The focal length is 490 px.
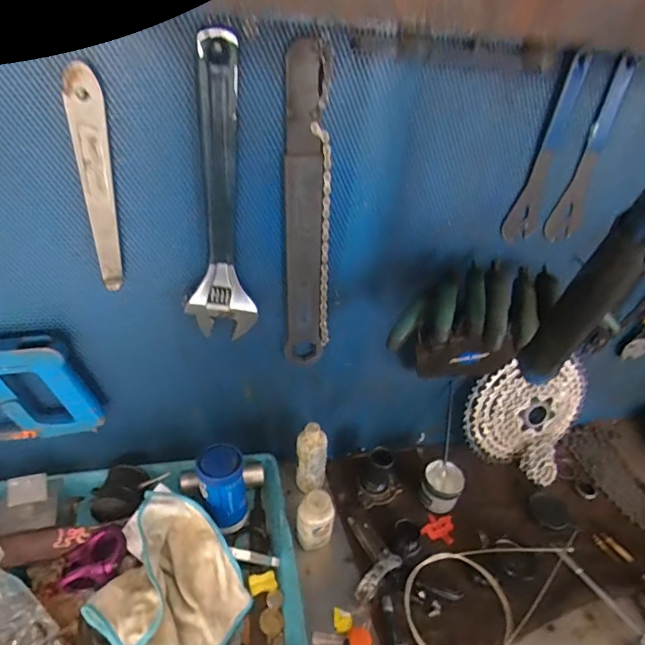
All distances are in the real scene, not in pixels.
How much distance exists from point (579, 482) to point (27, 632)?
73.6 centimetres

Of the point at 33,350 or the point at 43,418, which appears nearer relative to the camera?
the point at 33,350

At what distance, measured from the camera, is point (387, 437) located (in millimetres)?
763

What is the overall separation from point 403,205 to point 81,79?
314 millimetres

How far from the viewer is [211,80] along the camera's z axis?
15.21 inches

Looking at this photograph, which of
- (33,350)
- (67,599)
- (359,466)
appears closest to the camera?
(33,350)

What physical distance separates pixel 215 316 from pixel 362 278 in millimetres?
171

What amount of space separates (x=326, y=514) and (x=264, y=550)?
9.3 centimetres

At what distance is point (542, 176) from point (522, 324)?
0.533ft

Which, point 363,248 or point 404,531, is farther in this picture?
point 404,531

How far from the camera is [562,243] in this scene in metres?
0.570

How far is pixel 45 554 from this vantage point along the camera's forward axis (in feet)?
1.781

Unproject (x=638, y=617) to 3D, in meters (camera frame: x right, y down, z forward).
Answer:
(0.384, 0.358, 0.593)

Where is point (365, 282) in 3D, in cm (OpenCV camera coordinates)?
(5.0, -4.7, 56.4)

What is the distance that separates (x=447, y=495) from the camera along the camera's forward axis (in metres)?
0.651

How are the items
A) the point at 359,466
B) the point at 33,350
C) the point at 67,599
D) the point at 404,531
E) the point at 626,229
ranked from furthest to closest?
the point at 359,466, the point at 404,531, the point at 67,599, the point at 33,350, the point at 626,229

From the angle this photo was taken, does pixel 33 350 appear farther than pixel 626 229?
Yes

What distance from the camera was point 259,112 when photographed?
1.412 feet

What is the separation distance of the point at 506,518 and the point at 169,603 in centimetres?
45.9

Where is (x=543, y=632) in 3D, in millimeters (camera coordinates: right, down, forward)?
(257, 360, 567)

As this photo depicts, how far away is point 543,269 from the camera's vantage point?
0.560m

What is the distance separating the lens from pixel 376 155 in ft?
1.578

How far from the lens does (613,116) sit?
0.496 m
